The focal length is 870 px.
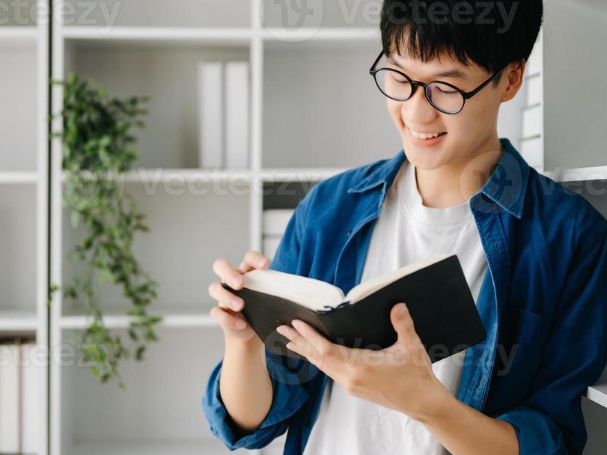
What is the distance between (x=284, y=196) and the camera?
7.87 ft

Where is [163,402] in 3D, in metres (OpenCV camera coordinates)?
(-0.39, 0.49, 2.49)

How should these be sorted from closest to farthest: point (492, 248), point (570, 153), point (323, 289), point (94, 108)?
1. point (323, 289)
2. point (492, 248)
3. point (570, 153)
4. point (94, 108)

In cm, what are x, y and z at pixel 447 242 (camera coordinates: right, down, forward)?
(22, 2, 134)

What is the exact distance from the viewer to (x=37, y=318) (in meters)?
2.19

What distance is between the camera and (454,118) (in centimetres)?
126

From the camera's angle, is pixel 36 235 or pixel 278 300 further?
pixel 36 235

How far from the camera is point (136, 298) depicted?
223cm

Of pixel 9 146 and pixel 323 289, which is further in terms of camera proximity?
pixel 9 146

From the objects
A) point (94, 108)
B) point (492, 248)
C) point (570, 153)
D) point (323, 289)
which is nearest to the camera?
point (323, 289)

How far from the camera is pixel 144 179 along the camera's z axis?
2.15 meters

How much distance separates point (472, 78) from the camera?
1.25 meters

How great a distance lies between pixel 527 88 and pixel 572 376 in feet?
2.32

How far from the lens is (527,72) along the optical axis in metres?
1.78

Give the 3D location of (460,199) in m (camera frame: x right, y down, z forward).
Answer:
(0.25, -0.04, 1.36)

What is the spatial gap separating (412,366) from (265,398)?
0.30 m

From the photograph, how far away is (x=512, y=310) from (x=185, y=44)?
4.39ft

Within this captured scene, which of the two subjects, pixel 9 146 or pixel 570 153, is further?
pixel 9 146

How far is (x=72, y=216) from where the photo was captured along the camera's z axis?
2156 mm

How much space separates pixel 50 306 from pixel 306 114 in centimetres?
86

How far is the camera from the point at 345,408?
135cm

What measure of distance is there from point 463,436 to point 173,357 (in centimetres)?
142

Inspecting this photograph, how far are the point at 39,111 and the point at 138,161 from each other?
1.16ft
